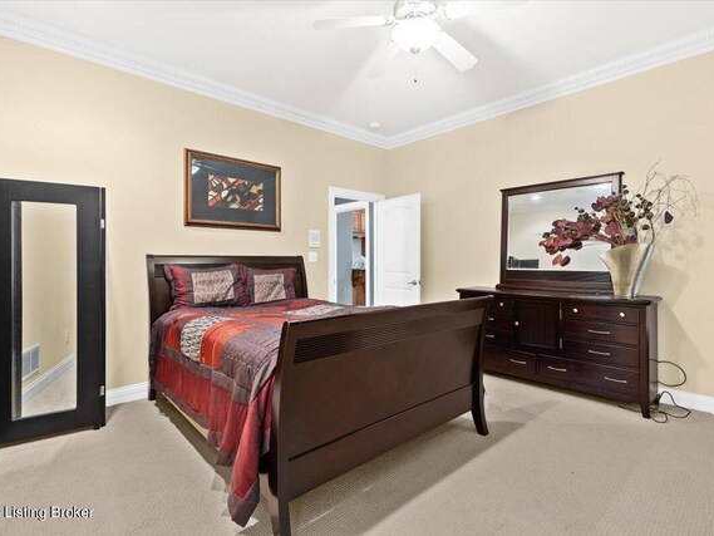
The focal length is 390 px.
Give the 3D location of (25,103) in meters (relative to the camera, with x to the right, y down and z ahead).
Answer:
(-2.37, -1.17, 2.80)

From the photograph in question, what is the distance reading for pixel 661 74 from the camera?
10.5 ft

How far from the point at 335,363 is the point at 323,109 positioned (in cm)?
340

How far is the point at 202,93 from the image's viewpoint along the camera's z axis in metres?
3.66

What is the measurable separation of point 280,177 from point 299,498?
10.4ft

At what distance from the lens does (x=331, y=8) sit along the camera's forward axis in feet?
8.58

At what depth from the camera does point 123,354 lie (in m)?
3.24

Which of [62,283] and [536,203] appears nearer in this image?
[62,283]

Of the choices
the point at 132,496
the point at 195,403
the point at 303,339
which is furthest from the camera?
the point at 195,403

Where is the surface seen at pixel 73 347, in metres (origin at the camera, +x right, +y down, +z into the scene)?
(-1.90, 0.53, 2.62)

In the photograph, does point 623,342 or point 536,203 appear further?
point 536,203

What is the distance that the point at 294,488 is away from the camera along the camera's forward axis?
5.29ft

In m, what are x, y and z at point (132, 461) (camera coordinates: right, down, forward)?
(-1.30, 1.11, 2.26)

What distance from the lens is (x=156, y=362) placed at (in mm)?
3143

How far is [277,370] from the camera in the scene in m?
1.55

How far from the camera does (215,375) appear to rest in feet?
7.06

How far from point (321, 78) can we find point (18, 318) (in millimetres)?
2963

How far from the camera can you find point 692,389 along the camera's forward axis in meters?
3.06

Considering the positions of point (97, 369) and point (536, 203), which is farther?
point (536, 203)

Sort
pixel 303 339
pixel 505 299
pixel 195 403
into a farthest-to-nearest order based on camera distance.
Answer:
1. pixel 505 299
2. pixel 195 403
3. pixel 303 339

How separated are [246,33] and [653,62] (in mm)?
3242

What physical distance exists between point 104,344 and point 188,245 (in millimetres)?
1165

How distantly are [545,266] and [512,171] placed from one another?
3.52 feet
